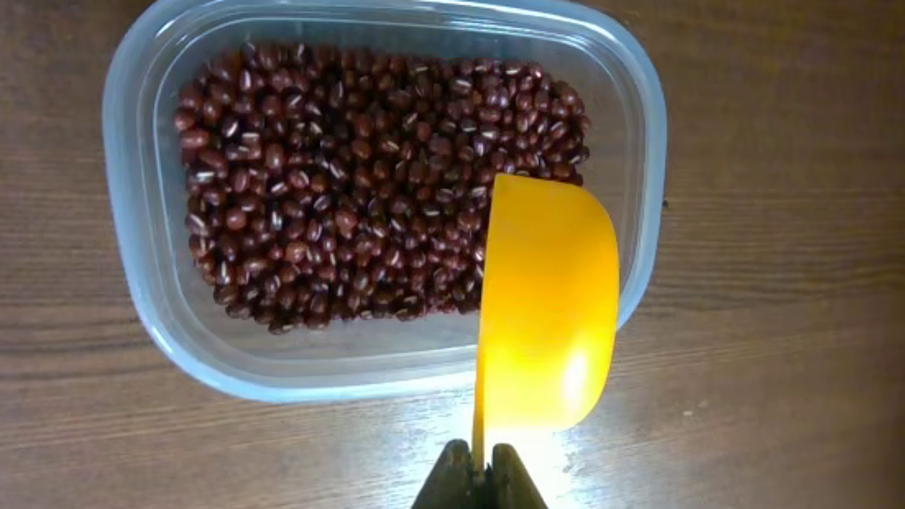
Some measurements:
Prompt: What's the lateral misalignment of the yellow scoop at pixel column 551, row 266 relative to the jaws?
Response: 1.2 cm right

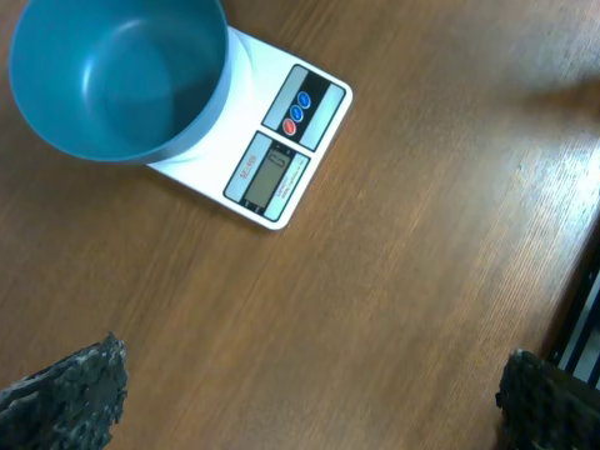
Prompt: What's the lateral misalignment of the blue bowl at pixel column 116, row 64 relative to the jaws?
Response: 18.3 cm left

